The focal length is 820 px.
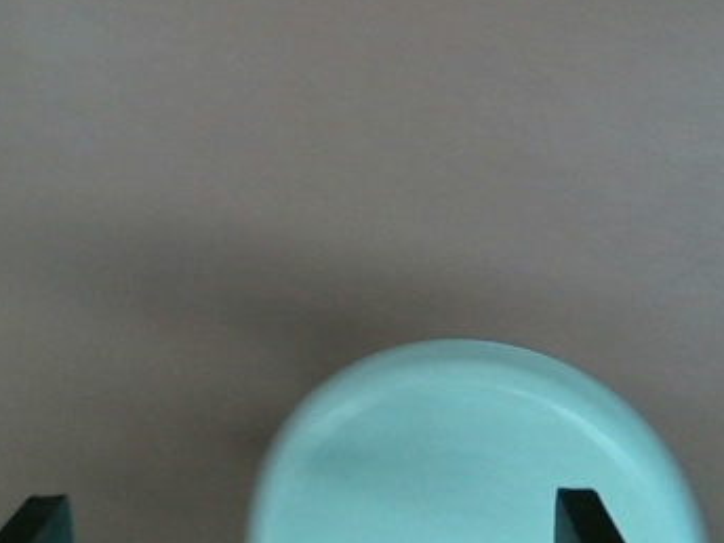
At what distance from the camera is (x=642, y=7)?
31.0 centimetres

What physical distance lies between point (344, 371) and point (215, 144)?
0.367 feet

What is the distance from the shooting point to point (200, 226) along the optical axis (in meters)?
0.36

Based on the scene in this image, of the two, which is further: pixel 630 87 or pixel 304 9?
pixel 304 9

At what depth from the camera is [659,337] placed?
31.8cm

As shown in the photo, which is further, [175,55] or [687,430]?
[175,55]

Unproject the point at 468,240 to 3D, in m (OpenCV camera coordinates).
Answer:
(0.043, -0.013, 0.332)

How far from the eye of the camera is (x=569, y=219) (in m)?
0.32

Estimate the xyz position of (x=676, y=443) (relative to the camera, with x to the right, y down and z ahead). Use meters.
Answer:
(0.122, 0.066, 0.320)

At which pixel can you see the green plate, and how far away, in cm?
[480,529], 31.0 cm

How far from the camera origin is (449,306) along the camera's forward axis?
335 millimetres

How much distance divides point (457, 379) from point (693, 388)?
0.09 metres

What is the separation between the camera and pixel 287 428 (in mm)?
354

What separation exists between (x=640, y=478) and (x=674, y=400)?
1.54 inches

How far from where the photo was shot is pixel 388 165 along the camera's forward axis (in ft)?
1.10

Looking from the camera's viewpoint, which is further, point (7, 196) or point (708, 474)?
point (7, 196)

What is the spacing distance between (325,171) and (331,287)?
49mm

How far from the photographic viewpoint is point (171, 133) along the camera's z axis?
35.6cm
